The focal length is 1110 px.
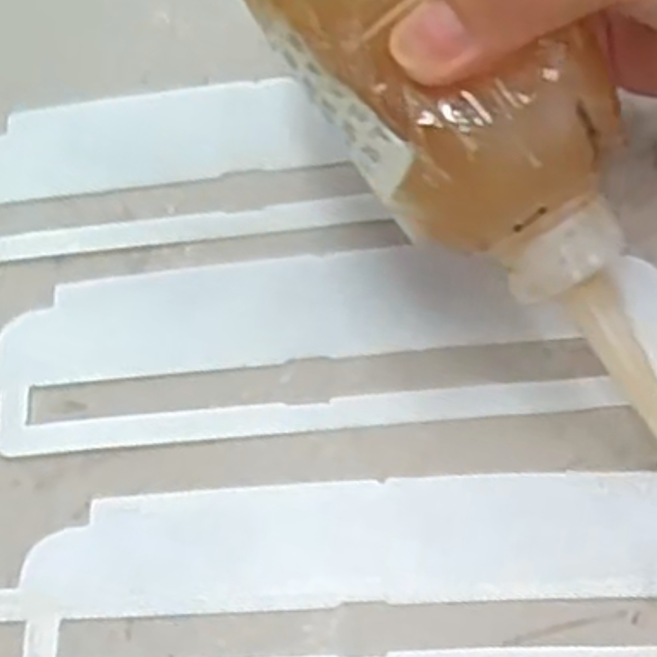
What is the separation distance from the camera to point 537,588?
26.5 centimetres

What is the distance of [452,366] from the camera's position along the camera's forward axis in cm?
29.3

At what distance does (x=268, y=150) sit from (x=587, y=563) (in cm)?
14.9

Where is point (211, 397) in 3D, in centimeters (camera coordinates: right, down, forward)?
(-3.1, 1.9, 29.9)

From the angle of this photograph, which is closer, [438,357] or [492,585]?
[492,585]

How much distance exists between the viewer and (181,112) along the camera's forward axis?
1.109 feet

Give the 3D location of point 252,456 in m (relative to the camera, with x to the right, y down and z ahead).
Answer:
(-0.020, 0.033, 0.290)

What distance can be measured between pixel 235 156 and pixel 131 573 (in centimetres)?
12.5

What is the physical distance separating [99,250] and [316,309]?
66 mm

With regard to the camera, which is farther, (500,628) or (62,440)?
(62,440)

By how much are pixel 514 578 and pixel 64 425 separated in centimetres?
12.6

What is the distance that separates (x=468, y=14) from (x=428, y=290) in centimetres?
9.0

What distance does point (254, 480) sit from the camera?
28.7 cm

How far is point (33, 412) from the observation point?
30.4 cm

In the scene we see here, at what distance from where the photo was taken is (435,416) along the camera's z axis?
0.287 m

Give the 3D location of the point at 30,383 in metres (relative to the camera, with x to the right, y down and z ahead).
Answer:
(-0.081, 0.015, 0.308)

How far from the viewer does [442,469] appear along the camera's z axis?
28.1 cm

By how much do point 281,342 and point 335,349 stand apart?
15mm

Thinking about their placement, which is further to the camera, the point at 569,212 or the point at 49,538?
the point at 49,538

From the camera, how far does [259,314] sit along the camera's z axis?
311 millimetres

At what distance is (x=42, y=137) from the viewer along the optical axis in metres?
0.343
